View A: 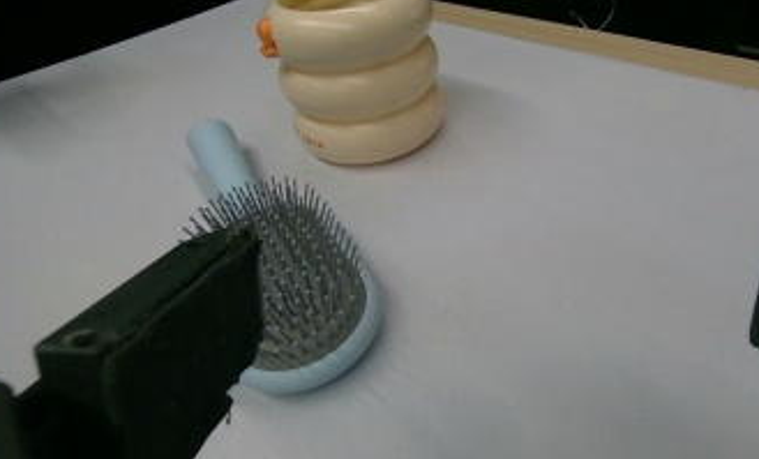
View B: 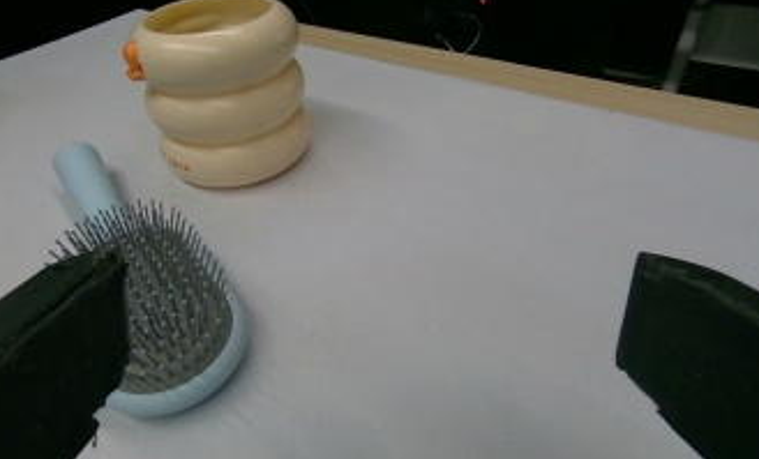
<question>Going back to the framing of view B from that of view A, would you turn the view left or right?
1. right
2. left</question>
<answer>1. right</answer>
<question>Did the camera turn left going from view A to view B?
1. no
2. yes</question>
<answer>1. no</answer>
